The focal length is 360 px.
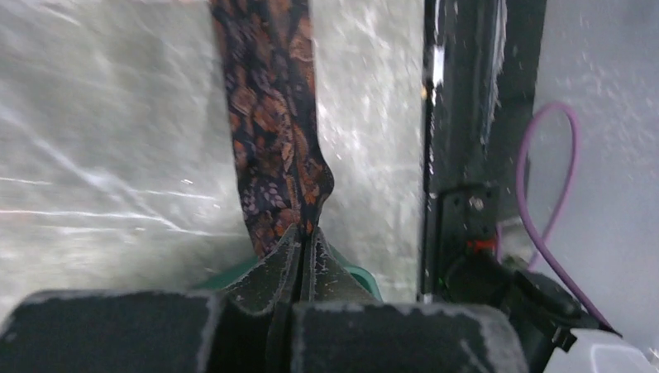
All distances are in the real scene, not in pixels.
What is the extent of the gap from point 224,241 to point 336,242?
0.333 feet

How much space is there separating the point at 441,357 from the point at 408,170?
12.32 inches

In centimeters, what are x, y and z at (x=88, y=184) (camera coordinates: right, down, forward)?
(-16.8, -0.2, 24.4)

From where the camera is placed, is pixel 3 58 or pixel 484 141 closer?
pixel 3 58

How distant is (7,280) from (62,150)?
10.2 centimetres

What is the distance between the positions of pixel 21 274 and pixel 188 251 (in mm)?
112

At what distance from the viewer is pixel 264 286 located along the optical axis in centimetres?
8.3

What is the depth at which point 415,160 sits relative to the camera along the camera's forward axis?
1.099ft

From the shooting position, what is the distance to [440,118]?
33.0cm

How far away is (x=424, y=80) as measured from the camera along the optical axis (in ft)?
1.031

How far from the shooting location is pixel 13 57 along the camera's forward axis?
211 mm

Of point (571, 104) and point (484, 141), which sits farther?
point (571, 104)

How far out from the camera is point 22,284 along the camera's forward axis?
0.247 m

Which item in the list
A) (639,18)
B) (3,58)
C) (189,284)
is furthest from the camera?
(639,18)

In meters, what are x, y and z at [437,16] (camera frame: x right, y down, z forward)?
(0.091, -0.142, 0.300)

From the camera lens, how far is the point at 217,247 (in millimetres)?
291

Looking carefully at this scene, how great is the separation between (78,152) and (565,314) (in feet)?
1.198

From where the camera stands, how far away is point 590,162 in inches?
16.41

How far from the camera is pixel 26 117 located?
0.221 meters

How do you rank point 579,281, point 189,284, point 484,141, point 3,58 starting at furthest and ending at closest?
1. point 579,281
2. point 484,141
3. point 189,284
4. point 3,58

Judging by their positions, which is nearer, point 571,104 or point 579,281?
point 571,104

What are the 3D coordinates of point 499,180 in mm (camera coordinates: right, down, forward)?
(176, -6, 373)

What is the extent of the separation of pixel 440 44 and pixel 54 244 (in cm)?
33.8
